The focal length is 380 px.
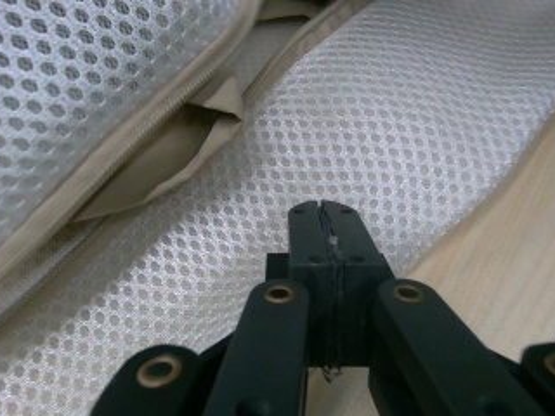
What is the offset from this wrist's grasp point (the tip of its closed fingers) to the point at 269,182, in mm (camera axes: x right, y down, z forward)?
(-16, -16, 14)

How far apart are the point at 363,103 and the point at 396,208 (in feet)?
0.135

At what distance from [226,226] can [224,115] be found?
0.038 meters

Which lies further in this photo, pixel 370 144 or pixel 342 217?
pixel 370 144

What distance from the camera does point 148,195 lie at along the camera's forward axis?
121 millimetres

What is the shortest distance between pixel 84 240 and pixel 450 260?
11.4 centimetres

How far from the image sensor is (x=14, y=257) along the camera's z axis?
0.356 feet

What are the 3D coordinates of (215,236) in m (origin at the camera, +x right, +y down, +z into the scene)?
(-0.019, 0.009, 0.121)

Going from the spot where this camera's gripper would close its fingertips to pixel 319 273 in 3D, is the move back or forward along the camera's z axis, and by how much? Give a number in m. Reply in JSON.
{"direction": "back", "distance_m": 0.038}

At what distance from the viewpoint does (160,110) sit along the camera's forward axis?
11.6 centimetres

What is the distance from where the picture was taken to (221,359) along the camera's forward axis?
63 millimetres

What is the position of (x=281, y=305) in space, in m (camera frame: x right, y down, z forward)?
(0.001, 0.017, 0.066)

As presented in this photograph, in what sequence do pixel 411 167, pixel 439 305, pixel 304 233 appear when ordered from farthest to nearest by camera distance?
1. pixel 411 167
2. pixel 304 233
3. pixel 439 305

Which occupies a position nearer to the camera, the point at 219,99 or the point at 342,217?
the point at 342,217

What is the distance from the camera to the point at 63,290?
0.114 meters

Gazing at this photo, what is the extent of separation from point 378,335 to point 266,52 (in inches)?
4.57

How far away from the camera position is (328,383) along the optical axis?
0.087m

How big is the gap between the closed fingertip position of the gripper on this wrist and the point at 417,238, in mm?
31

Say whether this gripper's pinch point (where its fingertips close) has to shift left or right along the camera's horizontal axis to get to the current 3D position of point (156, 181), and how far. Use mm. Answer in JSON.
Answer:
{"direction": "left", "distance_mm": 52}

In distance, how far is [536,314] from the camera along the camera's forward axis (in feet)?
0.353

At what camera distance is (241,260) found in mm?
110

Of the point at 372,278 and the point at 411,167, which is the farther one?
the point at 411,167

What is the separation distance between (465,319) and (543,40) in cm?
12.5

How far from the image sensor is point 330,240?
0.084 metres

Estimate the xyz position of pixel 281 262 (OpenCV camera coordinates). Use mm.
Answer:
(1, 13, 89)

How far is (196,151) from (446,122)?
0.289 feet

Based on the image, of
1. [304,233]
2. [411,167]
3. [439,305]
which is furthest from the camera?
[411,167]
